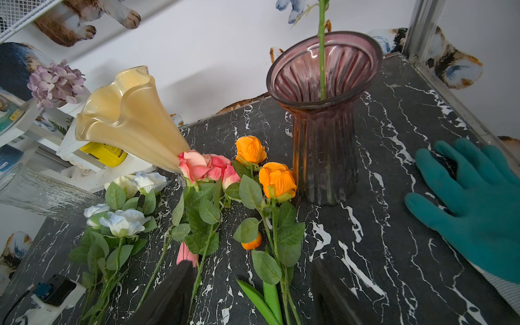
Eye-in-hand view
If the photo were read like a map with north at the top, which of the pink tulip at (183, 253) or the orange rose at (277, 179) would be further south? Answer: The pink tulip.
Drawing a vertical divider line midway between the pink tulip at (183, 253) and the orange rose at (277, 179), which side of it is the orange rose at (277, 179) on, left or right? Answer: Right.
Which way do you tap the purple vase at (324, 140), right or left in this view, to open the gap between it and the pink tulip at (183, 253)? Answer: Right.
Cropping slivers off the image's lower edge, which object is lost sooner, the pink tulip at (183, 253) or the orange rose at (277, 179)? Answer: The pink tulip.
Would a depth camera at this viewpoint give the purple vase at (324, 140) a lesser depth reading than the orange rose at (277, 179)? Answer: Yes.
